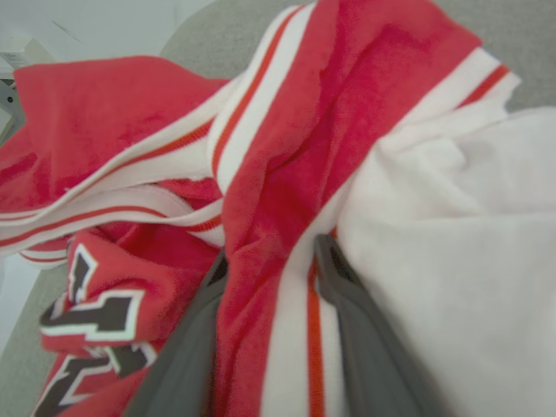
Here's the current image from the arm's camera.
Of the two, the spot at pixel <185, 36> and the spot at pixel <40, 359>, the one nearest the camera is the spot at pixel <40, 359>.
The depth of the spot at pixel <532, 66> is 9.8 cm.
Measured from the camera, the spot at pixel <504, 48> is 10.3 cm away.
